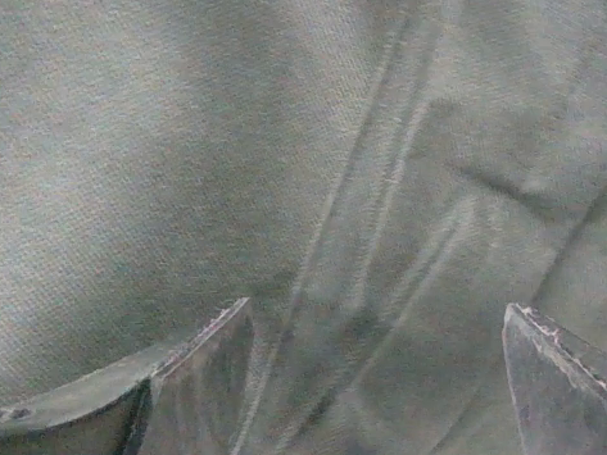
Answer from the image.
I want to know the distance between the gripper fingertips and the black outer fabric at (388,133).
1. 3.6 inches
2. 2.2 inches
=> 2
